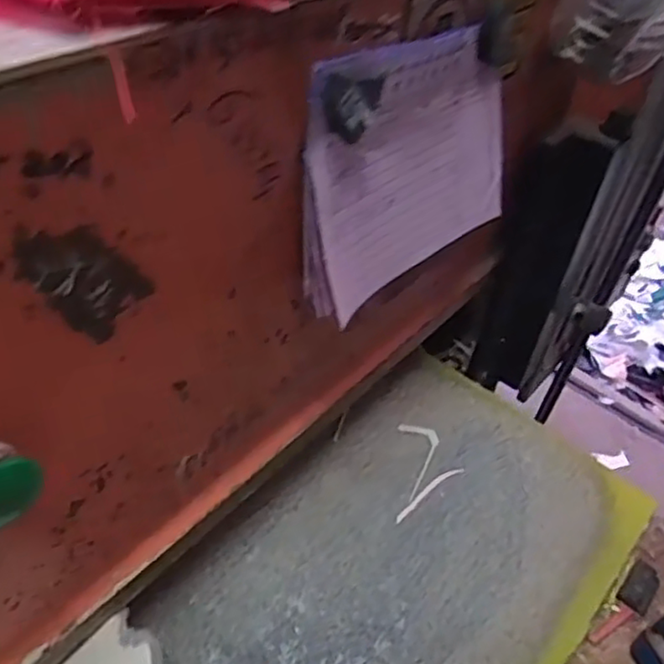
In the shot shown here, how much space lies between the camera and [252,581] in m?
0.542

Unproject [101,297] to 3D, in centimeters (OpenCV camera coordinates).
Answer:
(-10.6, -1.6, 30.2)

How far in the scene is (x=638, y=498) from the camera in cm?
63.8

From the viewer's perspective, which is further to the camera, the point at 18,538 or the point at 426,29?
the point at 426,29

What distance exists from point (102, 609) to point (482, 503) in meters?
0.350

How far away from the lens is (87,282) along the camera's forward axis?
0.291m

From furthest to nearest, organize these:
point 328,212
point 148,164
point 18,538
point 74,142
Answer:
point 328,212 > point 18,538 > point 148,164 > point 74,142

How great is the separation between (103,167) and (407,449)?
461mm

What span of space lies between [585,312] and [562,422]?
45.90 inches

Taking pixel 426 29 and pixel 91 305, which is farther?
pixel 426 29

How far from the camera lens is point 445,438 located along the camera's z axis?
67.1 centimetres

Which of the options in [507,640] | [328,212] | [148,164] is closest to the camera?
[148,164]

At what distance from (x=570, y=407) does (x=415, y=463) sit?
4.609 feet

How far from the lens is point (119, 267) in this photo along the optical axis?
11.80 inches

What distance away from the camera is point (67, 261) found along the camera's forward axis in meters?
0.276

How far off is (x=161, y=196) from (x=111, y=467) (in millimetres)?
162

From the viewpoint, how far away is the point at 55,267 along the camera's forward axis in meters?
0.273

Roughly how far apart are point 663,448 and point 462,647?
154.4cm

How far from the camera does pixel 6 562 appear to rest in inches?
13.44

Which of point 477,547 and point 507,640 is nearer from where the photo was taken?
point 507,640

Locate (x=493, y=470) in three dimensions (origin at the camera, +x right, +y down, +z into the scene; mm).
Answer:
(158, 136, 648)

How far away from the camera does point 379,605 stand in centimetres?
53.7

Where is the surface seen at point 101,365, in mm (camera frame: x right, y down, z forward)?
(-115, 16, 328)
